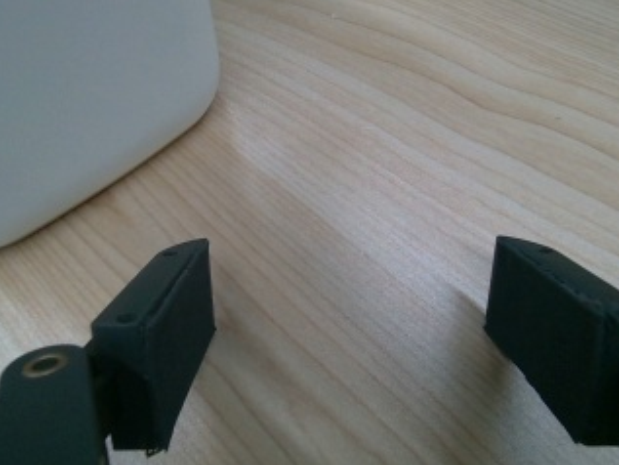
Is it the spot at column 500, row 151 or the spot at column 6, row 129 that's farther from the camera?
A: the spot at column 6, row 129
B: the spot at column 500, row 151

B

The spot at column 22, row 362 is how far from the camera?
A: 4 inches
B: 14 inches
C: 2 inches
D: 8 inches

C

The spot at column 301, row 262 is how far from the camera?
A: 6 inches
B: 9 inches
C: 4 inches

C

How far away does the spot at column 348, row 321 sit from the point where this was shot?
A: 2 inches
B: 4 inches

B

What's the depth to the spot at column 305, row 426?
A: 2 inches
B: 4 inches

B

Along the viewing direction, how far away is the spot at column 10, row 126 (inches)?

4 inches

